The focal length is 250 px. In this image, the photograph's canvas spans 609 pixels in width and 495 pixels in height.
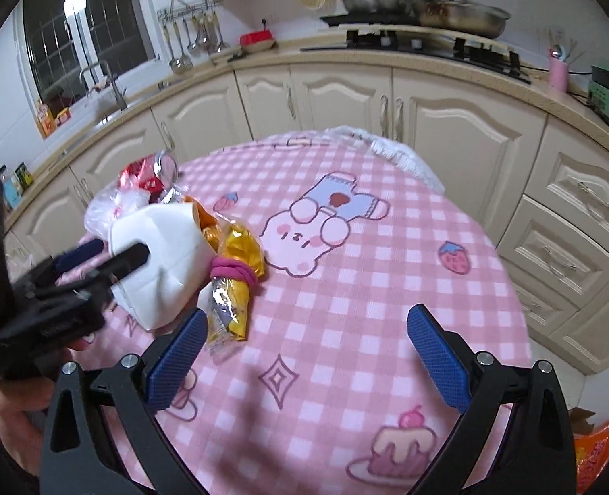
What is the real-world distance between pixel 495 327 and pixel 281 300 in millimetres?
156

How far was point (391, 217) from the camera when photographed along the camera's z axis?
0.209m

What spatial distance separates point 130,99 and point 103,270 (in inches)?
62.87

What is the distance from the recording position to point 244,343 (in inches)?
6.18

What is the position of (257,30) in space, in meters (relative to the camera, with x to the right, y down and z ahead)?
(-0.347, -1.564, 1.260)

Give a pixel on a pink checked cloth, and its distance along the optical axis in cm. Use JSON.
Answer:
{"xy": [387, 271], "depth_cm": 17.5}

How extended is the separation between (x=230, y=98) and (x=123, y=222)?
1112 mm

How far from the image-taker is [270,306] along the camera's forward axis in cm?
17.3

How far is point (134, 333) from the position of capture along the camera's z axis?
17.1 cm

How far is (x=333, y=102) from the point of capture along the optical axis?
27.87 inches

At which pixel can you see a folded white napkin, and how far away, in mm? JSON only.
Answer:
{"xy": [165, 247], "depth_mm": 165}

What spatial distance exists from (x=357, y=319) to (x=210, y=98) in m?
1.177

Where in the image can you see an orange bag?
(596, 445)

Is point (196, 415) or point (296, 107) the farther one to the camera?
point (296, 107)

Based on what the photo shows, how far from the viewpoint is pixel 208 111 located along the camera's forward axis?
0.972 meters

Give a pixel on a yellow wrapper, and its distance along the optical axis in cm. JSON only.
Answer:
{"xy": [232, 284], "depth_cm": 16.6}

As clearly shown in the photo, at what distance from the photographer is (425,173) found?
335 mm

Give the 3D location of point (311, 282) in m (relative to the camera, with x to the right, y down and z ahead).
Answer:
(0.005, 0.025, 0.181)

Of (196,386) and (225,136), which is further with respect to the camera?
(225,136)

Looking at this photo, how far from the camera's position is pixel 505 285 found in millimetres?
143
